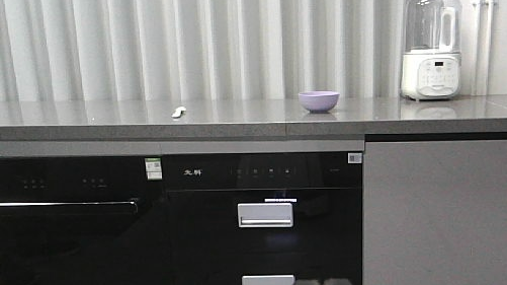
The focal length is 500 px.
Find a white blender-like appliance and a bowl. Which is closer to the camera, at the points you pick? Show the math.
White blender-like appliance: at (432, 52), depth: about 176.1 cm
Bowl: at (318, 100), depth: about 152.5 cm
Compare the depths: 152.5 < 176.1
Answer: bowl
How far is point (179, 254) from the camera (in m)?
1.528
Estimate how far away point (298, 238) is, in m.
1.511
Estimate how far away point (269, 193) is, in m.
1.470
